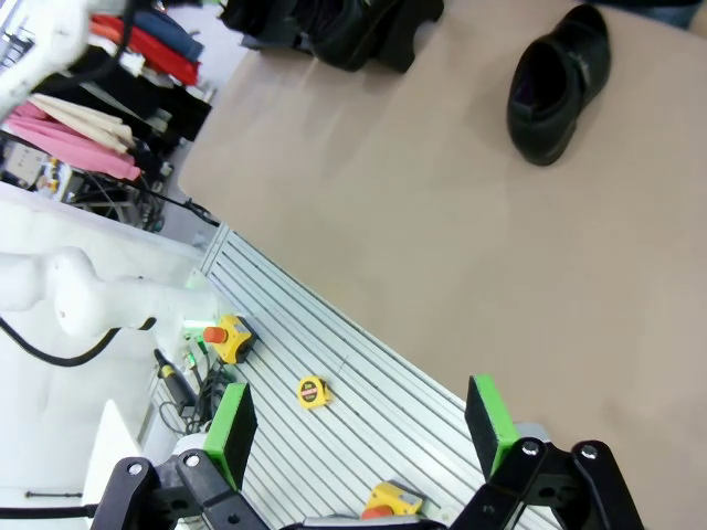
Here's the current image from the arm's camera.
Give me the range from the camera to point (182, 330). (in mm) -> About 850mm.
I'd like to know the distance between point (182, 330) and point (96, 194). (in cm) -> Just about 311.4cm.
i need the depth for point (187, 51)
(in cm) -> Point (187, 51) sits about 147.4cm away.
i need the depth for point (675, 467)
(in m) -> 0.286m or so.
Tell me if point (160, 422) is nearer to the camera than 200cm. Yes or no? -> Yes.
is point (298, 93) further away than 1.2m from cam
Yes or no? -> No.
